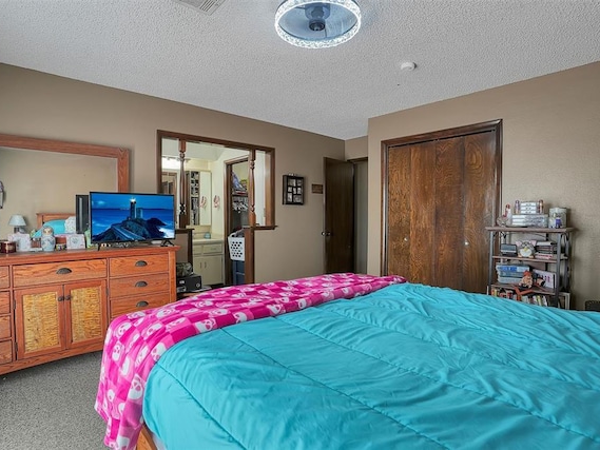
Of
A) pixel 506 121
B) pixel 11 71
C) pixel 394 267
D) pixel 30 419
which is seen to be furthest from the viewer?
pixel 394 267

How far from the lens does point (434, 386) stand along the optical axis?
910mm

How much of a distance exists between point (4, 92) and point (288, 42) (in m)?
2.39

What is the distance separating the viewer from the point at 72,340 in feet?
8.30

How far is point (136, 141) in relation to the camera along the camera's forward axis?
3355mm

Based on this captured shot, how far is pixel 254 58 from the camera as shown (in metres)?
2.69

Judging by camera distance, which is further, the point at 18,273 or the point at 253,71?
the point at 253,71

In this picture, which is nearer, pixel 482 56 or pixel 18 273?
pixel 18 273

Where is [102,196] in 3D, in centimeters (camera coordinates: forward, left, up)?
(287, 175, 25)

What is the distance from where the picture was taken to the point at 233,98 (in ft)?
11.8

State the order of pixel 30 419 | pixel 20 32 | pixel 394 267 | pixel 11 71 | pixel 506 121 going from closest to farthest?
pixel 30 419, pixel 20 32, pixel 11 71, pixel 506 121, pixel 394 267

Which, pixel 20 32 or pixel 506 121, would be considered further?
pixel 506 121

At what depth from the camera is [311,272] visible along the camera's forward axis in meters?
5.14

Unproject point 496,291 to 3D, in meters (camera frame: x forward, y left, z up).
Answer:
(3.15, -1.82, -0.62)

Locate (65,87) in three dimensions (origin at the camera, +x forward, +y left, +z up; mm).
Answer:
(2941, 2134, 1249)

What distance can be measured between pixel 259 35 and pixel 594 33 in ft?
7.75

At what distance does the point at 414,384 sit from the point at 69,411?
211 cm

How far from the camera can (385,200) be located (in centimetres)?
433

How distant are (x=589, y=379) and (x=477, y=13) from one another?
2.16m

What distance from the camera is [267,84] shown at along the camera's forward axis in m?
3.23

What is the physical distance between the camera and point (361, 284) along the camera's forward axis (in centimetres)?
204

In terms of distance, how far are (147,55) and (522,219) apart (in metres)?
3.47

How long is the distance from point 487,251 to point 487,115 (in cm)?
141
